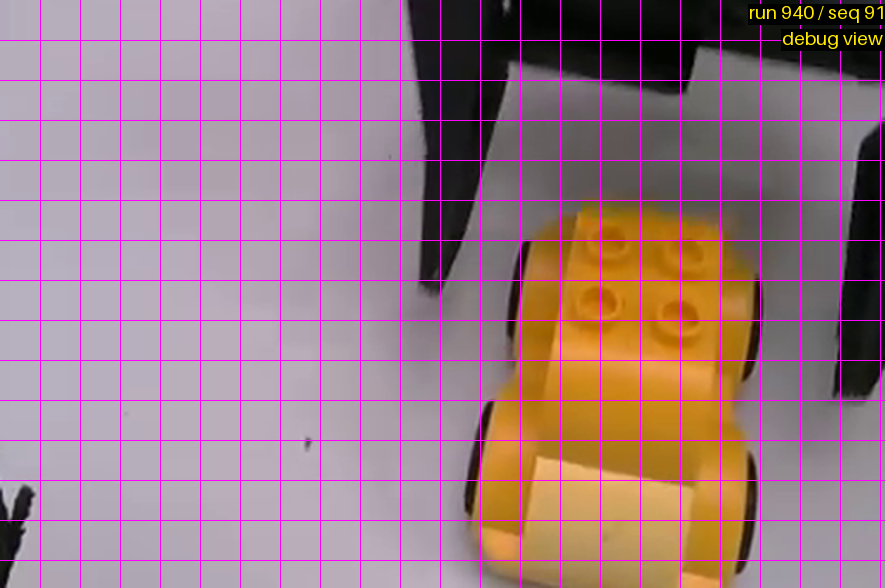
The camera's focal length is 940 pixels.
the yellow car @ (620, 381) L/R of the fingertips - Right.
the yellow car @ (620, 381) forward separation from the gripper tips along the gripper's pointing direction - 78 millimeters.
